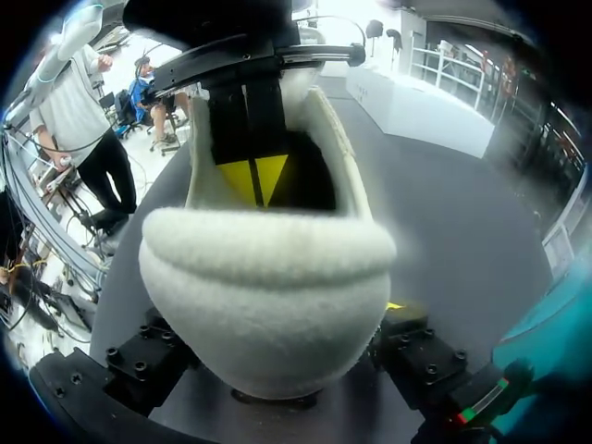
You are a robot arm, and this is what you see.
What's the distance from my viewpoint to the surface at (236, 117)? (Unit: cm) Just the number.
9.9
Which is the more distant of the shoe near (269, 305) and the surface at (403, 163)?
surface at (403, 163)
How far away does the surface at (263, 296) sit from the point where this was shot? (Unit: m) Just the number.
0.039
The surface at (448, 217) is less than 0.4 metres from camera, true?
yes
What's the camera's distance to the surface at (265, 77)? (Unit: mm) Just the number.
87
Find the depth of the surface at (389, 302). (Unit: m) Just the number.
0.121
